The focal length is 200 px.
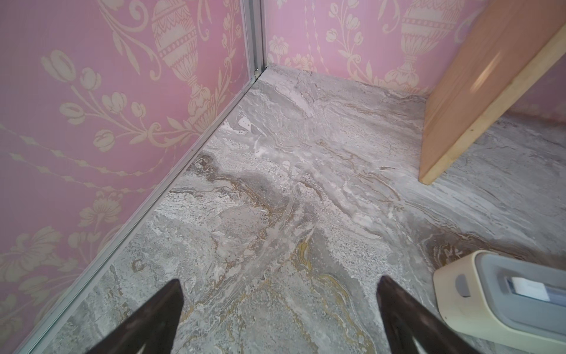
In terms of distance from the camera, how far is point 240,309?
0.630ft

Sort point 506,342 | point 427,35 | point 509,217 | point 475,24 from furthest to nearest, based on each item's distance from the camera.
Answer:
1. point 427,35
2. point 475,24
3. point 509,217
4. point 506,342

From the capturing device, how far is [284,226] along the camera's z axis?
0.789 feet

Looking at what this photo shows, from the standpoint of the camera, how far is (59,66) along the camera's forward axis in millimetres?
181

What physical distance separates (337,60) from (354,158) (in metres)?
0.25

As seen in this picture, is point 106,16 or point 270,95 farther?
point 270,95

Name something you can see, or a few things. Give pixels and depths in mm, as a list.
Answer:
- cream dispenser box [502, 300]: 146 mm

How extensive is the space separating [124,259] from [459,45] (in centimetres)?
57.5

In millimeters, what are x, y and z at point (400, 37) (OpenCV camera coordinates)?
(219, -235, 363)

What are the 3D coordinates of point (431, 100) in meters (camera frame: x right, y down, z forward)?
(0.272, -0.125, 0.359)

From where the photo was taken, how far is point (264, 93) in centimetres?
39.4

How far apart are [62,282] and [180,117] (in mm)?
239

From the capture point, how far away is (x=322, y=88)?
0.41 m

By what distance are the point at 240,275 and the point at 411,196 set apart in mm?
236

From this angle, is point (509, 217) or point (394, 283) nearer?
point (394, 283)

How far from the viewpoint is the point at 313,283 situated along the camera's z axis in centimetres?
20.6

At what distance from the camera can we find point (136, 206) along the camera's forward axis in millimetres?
296

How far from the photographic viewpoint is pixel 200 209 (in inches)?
9.88
